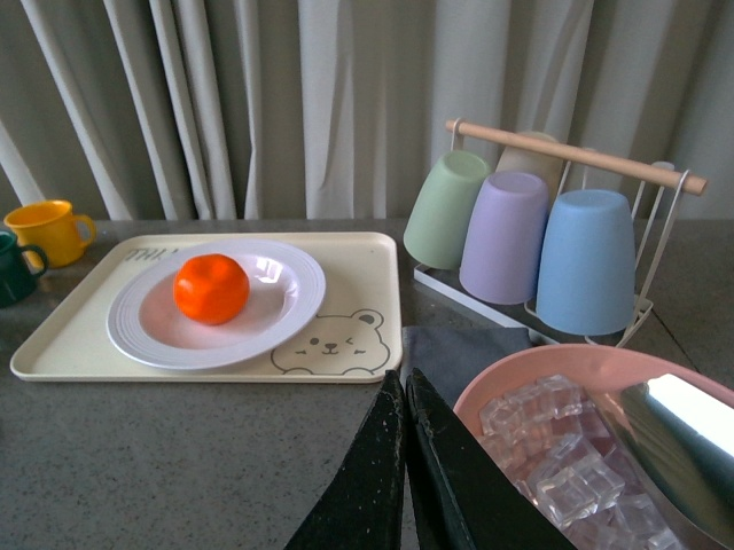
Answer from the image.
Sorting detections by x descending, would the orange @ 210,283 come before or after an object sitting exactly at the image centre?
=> After.
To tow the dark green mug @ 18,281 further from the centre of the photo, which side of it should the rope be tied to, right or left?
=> Left.
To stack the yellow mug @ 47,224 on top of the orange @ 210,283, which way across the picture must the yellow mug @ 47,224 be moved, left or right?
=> Right.
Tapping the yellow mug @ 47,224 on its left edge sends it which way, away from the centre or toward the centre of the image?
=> Toward the centre.
